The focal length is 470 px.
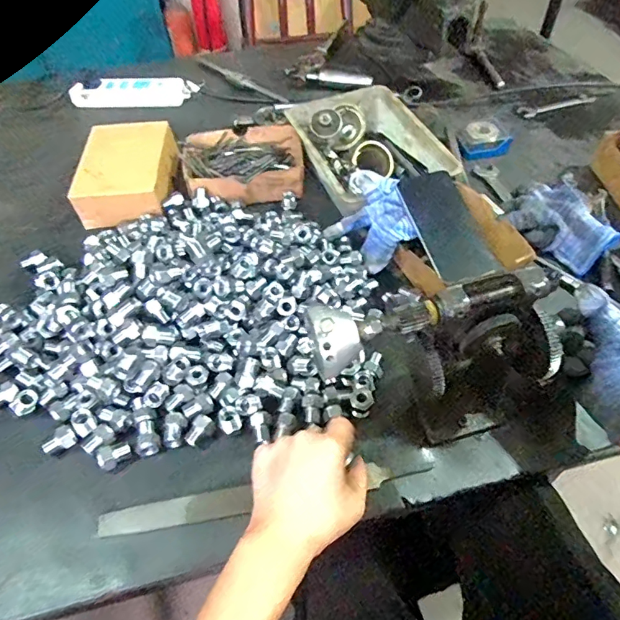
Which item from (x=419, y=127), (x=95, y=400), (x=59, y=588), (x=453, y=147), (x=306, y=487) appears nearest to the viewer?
(x=306, y=487)

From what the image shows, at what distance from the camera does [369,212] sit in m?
0.594

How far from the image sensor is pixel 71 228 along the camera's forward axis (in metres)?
0.680

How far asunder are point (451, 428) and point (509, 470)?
0.208 feet

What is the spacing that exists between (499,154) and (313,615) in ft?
2.244

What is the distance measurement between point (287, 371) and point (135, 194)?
0.338 meters

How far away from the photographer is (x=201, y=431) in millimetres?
457

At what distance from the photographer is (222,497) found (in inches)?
17.58

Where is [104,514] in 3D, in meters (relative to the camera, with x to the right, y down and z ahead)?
(-0.182, 0.181, 0.420)

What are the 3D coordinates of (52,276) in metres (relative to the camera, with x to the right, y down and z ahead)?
(-0.316, -0.041, 0.581)

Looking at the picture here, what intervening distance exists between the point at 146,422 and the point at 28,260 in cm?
31.3

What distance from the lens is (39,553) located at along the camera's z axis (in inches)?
15.92

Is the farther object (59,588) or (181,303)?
(181,303)

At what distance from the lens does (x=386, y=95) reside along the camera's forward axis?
756 millimetres

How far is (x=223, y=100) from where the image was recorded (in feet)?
2.923

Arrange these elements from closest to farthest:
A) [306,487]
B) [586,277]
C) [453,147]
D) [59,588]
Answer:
[306,487] → [59,588] → [586,277] → [453,147]

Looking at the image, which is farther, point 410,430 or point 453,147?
point 453,147

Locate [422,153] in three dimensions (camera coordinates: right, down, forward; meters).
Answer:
(0.166, -0.232, 0.702)

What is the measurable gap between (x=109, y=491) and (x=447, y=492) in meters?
0.311

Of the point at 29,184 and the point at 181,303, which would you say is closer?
the point at 181,303

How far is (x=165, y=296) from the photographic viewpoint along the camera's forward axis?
496mm

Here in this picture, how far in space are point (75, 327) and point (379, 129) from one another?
565 millimetres

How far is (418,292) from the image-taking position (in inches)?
22.22
